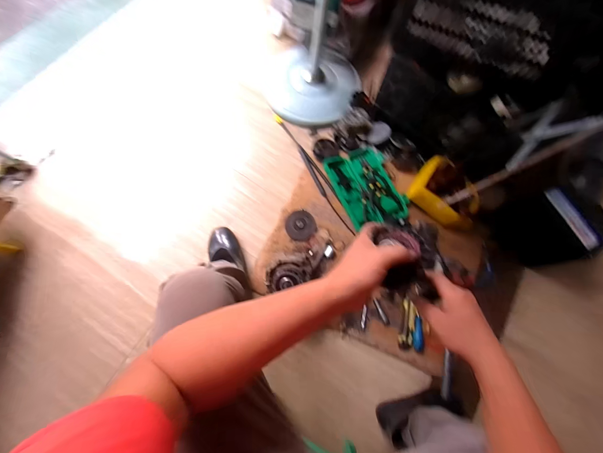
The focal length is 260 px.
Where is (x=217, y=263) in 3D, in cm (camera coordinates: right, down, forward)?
(-22.2, 9.7, 68.6)

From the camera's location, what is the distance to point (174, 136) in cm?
106.2

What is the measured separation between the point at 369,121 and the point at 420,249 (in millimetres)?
813

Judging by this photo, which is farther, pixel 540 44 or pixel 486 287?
pixel 486 287

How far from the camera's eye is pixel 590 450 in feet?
3.062

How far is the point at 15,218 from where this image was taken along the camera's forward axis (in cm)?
85.3

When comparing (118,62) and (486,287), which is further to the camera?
(118,62)

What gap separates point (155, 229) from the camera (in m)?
0.890

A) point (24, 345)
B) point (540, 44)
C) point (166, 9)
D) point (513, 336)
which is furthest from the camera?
point (166, 9)

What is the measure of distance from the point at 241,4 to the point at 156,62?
1.785 ft

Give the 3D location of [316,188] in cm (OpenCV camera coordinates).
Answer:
(5.5, -13.5, 93.2)

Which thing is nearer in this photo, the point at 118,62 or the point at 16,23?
the point at 118,62

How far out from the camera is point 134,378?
0.814 feet

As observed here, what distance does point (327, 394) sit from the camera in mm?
756

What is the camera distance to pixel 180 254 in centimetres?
84.0

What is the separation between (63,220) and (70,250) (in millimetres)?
114

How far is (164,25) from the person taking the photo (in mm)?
1303

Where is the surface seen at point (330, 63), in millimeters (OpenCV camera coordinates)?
(116, -645, 1031)

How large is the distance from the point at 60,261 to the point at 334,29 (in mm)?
1254

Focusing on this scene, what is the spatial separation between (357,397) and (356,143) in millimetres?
857

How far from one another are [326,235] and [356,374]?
0.438m

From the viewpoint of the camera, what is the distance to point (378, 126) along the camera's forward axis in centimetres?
101.7

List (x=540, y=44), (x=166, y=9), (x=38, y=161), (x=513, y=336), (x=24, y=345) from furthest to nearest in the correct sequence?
(x=166, y=9) > (x=513, y=336) > (x=38, y=161) > (x=24, y=345) > (x=540, y=44)
